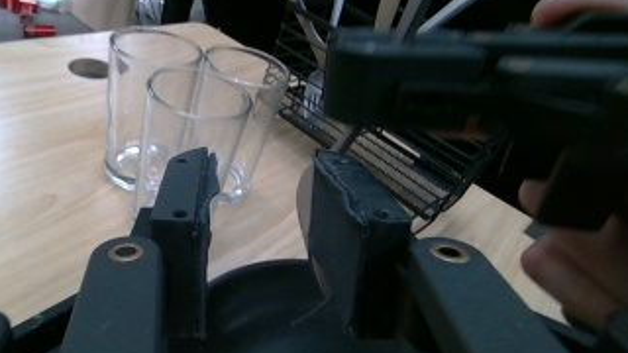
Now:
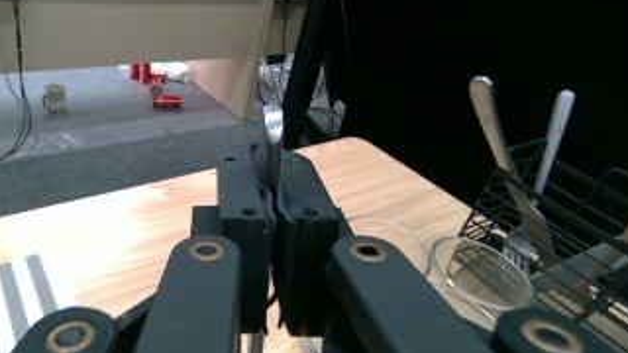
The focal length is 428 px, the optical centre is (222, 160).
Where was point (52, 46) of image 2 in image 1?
out of view
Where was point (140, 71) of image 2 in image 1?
out of view
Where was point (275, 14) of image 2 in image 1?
out of view
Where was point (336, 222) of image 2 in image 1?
on the gripper
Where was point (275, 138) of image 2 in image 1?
moved
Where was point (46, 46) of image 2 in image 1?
out of view
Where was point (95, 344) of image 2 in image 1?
on the gripper
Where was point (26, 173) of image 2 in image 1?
out of view
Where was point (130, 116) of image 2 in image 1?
out of view
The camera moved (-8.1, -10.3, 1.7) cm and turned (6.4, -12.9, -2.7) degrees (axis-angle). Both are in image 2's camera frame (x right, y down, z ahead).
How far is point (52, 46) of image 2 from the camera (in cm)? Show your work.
Same point in image 1: out of view, so can't triangulate
Depth by eye ~ 145.4 cm
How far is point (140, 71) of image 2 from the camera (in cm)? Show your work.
Same point in image 1: out of view, so can't triangulate
Depth by eye ~ 237.4 cm
